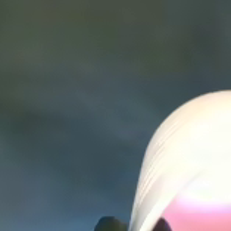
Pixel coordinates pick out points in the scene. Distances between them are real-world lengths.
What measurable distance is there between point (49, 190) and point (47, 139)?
0.109 feet

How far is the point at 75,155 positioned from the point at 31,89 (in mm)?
52

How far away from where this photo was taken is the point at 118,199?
319 mm

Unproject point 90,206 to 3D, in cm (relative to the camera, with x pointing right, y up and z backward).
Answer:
(-1.6, -6.0, -31.5)

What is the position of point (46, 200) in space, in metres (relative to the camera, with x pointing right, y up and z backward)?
(-0.045, -0.055, -0.309)

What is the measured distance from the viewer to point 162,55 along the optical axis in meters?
0.334

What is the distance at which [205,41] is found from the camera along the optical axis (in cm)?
34.1

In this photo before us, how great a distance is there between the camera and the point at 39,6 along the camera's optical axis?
31.7 cm

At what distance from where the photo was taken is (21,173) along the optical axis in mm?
307

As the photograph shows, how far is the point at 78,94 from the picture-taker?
31.9cm

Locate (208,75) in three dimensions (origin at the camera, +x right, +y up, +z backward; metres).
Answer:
(0.066, 0.028, -0.340)

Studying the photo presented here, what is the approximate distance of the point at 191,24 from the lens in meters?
0.340

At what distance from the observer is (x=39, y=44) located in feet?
1.034

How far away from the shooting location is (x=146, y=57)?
0.331 m
